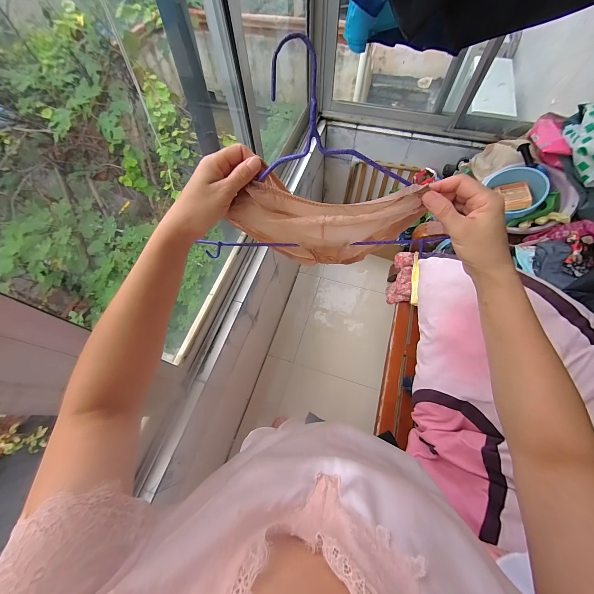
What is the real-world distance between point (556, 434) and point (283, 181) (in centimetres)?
120.7

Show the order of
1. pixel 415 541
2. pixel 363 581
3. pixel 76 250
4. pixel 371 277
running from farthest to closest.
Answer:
1. pixel 76 250
2. pixel 371 277
3. pixel 415 541
4. pixel 363 581

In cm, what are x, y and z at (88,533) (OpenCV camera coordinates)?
(-14.8, 16.8, 17.7)

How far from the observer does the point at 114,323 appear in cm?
26.5

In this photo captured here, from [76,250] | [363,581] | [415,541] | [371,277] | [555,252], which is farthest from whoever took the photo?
[76,250]

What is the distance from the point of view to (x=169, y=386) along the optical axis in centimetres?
72.9

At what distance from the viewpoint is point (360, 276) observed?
69.84 inches

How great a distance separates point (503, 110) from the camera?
5.286 ft

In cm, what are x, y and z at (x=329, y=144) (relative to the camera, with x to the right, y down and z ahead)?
(19.5, -90.5, 147.9)

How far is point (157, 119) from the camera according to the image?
1445mm

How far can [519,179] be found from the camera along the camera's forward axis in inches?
40.75

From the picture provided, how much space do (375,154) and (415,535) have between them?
1627mm

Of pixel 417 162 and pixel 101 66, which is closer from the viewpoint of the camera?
pixel 417 162

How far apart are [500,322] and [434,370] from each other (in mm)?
609

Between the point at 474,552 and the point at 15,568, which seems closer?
the point at 15,568

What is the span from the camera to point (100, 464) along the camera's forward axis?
0.769 ft

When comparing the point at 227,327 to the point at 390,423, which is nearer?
the point at 227,327

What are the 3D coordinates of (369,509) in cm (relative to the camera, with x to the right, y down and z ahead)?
(6.3, 18.3, 21.4)

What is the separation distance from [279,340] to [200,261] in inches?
40.51

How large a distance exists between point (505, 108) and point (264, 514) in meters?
2.400

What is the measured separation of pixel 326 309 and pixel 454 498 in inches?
42.24

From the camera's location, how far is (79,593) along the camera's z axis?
0.153 m

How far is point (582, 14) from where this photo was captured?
55.00 inches
